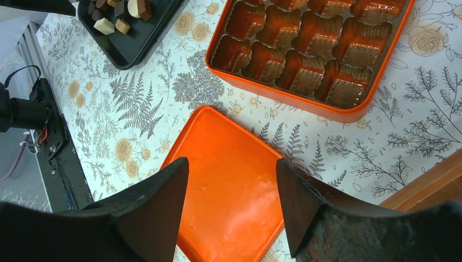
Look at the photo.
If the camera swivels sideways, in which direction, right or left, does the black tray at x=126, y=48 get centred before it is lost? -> left
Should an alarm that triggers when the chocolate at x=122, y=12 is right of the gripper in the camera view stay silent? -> yes
